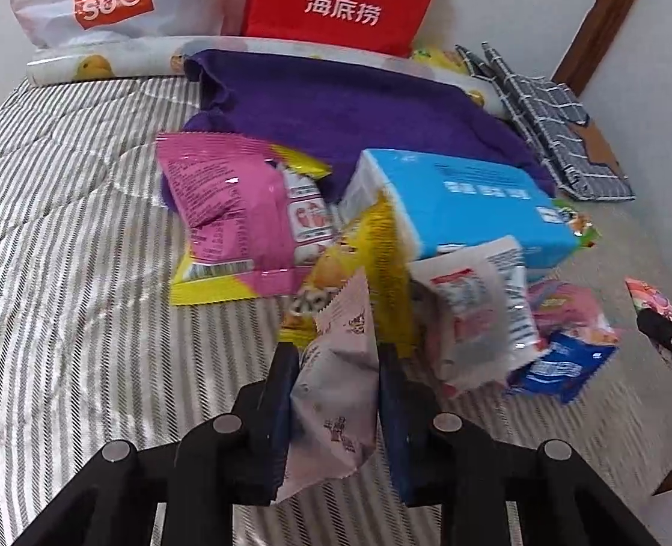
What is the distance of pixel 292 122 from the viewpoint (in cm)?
31.8

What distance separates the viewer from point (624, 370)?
0.243m

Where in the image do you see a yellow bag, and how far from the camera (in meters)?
(376, 256), 0.167 meters

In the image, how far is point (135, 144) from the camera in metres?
0.254

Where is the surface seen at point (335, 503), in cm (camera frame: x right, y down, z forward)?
(0.0, 10.3, 14.3)

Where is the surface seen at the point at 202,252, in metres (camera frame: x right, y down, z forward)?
(-0.069, -0.010, 0.182)

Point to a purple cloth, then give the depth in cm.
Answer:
(354, 106), 36.9 cm

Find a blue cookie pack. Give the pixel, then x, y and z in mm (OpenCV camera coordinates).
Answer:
[558, 371], at (127, 58, 180)

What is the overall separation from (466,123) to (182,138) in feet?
1.160

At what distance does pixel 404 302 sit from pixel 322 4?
39.3cm

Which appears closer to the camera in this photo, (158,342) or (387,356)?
(387,356)

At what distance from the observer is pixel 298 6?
1.181 ft

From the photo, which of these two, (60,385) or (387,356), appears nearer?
(387,356)

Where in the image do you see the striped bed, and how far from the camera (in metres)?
(40, 264), 0.169 metres

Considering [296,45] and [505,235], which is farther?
[296,45]

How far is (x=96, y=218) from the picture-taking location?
20.1 centimetres

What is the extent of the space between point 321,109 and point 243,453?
0.345m

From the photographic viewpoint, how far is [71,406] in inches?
5.20

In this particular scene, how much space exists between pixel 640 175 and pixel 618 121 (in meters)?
0.125

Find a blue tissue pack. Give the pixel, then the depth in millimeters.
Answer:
(467, 202), 207 millimeters

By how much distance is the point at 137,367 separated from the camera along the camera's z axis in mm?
156

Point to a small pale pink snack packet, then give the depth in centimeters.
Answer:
(334, 396), 9.9 centimeters

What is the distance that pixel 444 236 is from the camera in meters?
0.185
